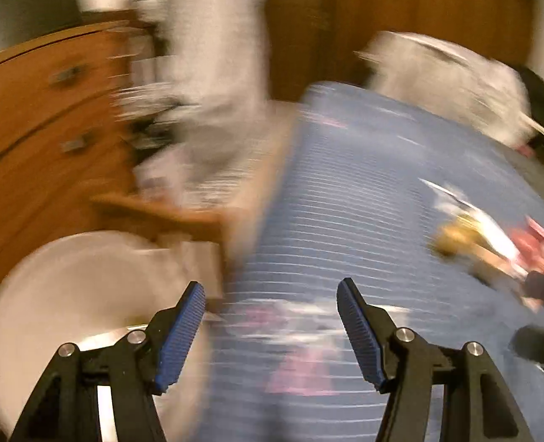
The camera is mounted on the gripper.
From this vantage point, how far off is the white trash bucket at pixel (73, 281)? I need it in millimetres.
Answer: 234 millimetres
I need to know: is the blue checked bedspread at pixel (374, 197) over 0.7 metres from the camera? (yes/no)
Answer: no
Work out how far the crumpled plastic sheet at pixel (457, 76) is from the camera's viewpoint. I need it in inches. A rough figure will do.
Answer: 40 inches
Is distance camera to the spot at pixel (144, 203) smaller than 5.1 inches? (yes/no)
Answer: no
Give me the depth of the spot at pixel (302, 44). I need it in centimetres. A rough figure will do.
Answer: 193 centimetres
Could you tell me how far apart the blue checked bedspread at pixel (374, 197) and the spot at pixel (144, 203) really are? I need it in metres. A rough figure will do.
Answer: 0.33 metres
